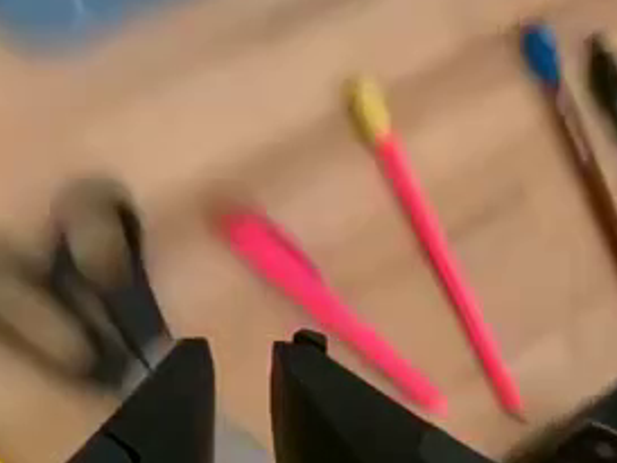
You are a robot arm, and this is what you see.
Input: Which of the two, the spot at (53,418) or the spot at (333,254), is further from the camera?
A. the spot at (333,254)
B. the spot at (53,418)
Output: A. the spot at (333,254)
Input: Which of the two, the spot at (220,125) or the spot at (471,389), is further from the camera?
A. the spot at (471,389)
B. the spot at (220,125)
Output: A. the spot at (471,389)
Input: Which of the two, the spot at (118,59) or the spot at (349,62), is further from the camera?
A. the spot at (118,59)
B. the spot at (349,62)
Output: B. the spot at (349,62)
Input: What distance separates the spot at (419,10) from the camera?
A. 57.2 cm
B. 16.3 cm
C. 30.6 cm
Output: C. 30.6 cm
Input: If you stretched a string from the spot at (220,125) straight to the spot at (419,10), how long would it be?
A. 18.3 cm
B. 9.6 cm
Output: B. 9.6 cm
